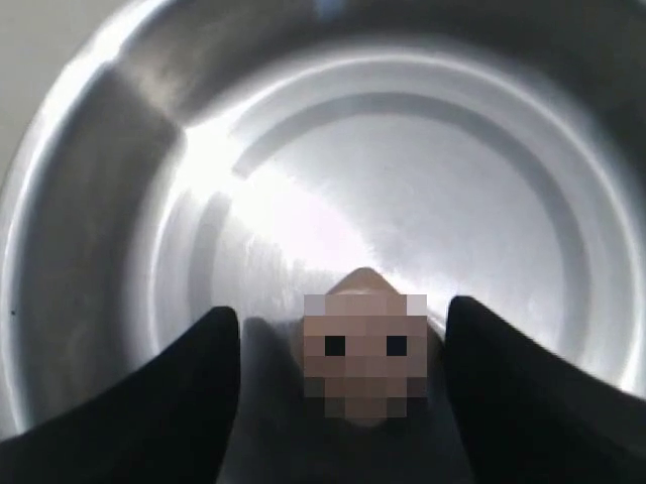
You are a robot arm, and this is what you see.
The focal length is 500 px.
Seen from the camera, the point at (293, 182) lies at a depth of fifteen centimetres.
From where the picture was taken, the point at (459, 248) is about fourteen centimetres away.
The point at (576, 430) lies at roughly six centimetres from the camera.
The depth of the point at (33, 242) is twelve centimetres.
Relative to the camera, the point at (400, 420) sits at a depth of thirteen centimetres.
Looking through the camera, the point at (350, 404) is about eleven centimetres away.
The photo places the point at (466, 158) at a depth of fifteen centimetres.
